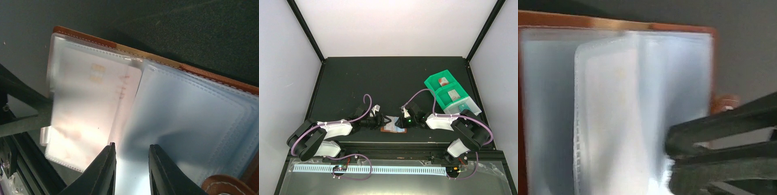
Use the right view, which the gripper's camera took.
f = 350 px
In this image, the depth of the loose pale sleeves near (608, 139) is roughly 4.6 in.
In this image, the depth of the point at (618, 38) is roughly 4.9 in.
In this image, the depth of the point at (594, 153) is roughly 4.3 in.
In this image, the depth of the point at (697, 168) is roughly 5.2 in.
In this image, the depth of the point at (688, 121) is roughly 6.4 in.
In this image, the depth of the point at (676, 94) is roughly 6.5 in.
